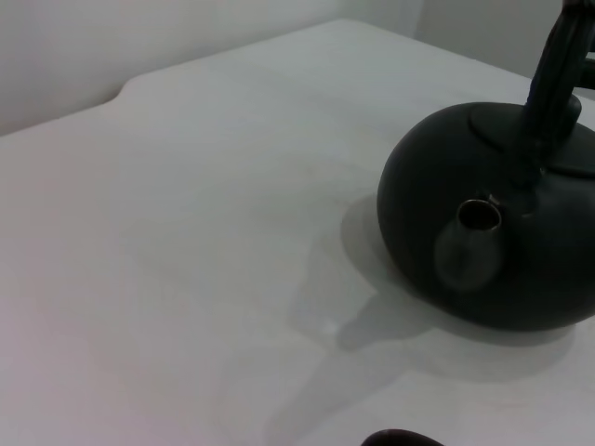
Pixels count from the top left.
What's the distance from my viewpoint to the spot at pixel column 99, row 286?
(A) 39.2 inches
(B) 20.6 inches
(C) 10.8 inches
C
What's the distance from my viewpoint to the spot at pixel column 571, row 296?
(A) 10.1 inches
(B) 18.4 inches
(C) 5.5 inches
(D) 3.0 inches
A
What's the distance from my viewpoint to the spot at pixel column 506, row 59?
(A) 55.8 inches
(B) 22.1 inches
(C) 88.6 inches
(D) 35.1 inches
D
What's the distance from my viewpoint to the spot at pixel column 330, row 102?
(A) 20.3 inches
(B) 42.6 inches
A
